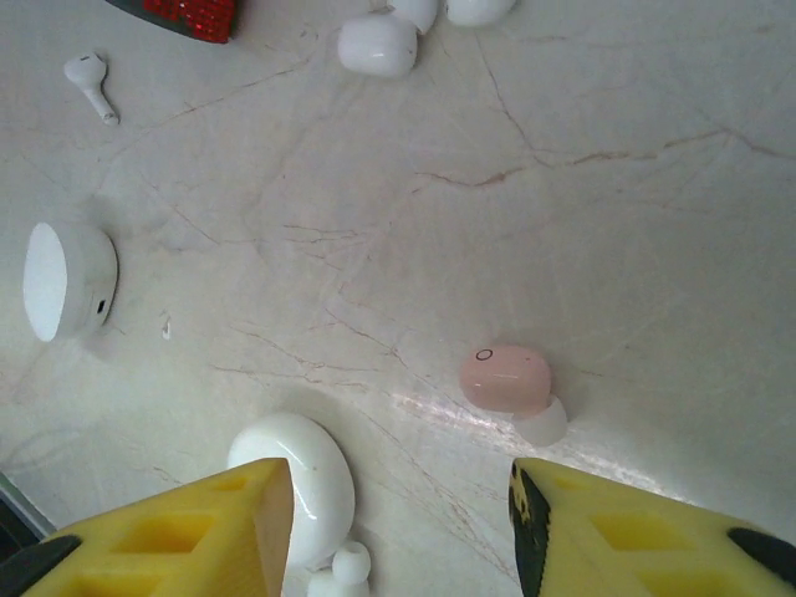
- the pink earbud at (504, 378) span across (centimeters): 1.6
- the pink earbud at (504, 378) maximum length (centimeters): 2.7
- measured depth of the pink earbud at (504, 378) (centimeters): 11.4
